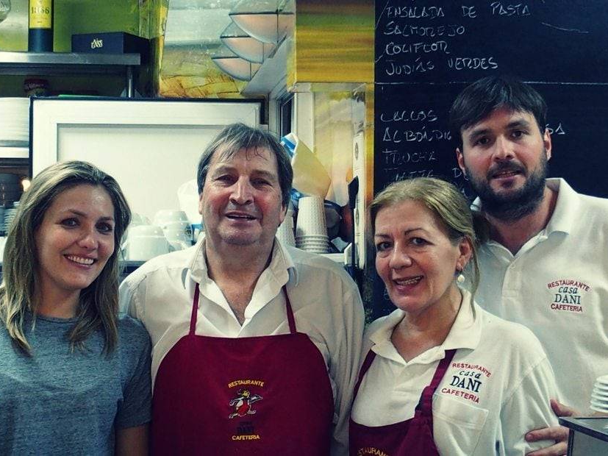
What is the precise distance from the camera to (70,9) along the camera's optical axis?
15.6 feet

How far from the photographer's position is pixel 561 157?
2.27m

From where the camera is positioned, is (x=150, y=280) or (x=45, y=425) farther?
(x=150, y=280)

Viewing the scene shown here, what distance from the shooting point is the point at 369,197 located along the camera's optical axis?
2.33 metres

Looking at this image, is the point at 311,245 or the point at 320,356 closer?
the point at 320,356

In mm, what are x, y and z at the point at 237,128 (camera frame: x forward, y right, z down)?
(2243, -174, -259)

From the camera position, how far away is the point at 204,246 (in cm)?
229

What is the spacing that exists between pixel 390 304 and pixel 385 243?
1.05ft

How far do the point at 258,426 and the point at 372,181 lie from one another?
0.71 metres

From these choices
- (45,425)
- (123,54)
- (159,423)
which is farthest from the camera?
(123,54)

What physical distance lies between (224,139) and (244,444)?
0.77 m

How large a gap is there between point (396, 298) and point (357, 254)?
1.36 feet

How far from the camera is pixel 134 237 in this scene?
9.98ft

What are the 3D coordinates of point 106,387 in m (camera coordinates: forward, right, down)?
(1.89, -0.43, 0.35)

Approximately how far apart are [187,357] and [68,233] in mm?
440

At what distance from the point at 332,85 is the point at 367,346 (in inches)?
27.5

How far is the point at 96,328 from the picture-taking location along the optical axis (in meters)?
1.99

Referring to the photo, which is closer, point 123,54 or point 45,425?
point 45,425

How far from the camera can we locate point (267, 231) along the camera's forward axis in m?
2.19

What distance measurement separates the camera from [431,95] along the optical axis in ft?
7.66

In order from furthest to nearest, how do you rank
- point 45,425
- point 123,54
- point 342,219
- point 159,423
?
point 123,54 > point 342,219 > point 159,423 > point 45,425

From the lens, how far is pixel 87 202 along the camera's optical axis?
197 centimetres

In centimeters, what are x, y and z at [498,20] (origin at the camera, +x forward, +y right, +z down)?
(235, 53, -56)
